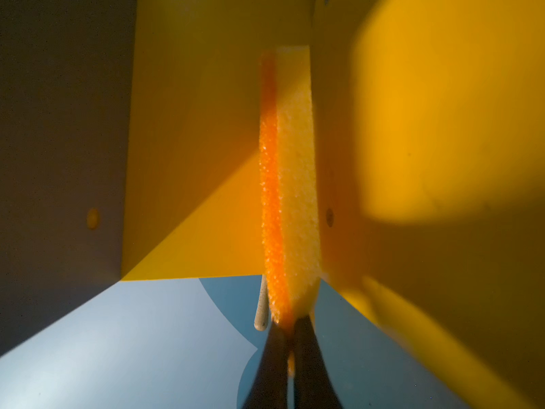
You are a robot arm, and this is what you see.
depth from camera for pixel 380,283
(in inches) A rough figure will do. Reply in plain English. The camera is separated from pixel 380,283 by 3 inches.
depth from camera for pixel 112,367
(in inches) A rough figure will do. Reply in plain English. The camera is separated from pixel 112,367 by 20 inches.
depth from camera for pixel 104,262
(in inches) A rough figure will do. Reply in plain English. The camera is separated from pixel 104,262 by 5 inches.
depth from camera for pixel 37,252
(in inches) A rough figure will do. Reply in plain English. The camera is separated from pixel 37,252 by 3 inches.
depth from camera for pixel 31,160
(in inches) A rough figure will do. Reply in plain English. The camera is separated from pixel 31,160 by 3 inches.
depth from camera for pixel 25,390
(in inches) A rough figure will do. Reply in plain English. The camera is separated from pixel 25,390 by 19 inches.
